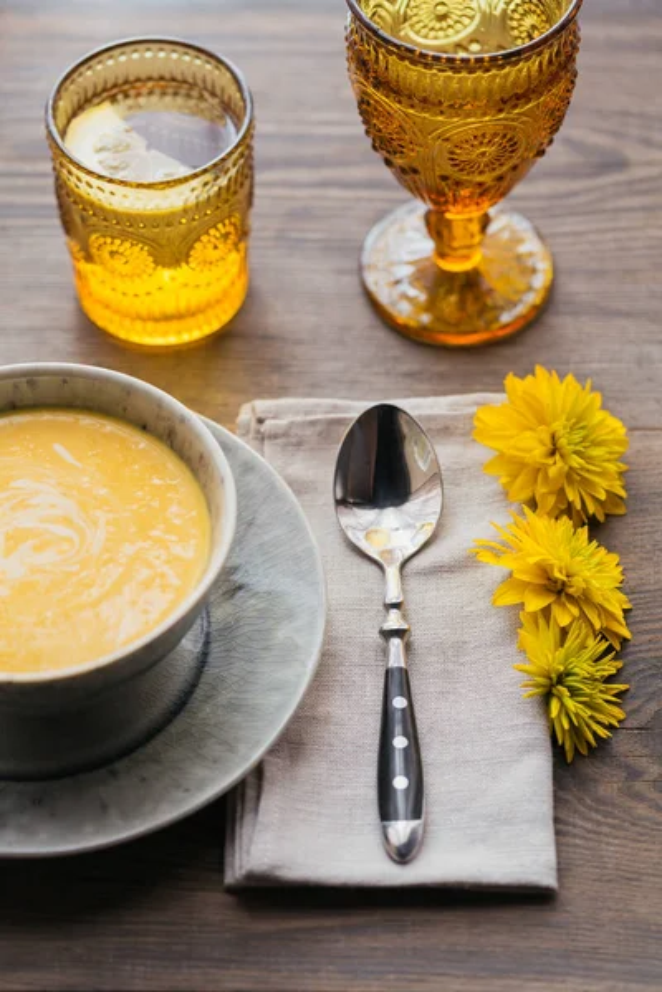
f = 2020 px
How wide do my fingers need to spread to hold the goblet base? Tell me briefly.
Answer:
The goblet base: about 8.5 cm.
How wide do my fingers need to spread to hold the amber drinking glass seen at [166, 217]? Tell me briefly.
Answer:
The amber drinking glass seen at [166, 217]: about 8.4 cm.
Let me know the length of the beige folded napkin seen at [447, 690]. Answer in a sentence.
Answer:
That's around 18.0 cm.
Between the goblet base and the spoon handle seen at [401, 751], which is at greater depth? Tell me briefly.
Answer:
The goblet base, by depth.
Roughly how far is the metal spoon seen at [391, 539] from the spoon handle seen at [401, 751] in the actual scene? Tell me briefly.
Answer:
Approximately 10.0 cm.
